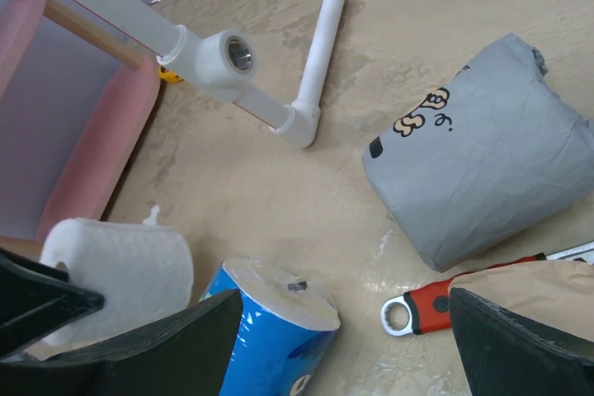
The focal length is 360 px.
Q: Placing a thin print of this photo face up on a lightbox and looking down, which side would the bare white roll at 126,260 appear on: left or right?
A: Left
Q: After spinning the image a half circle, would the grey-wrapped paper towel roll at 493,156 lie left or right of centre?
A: Left
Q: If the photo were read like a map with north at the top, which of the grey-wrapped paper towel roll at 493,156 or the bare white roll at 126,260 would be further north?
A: The grey-wrapped paper towel roll
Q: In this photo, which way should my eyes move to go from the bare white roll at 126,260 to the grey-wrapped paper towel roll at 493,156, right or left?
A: Right
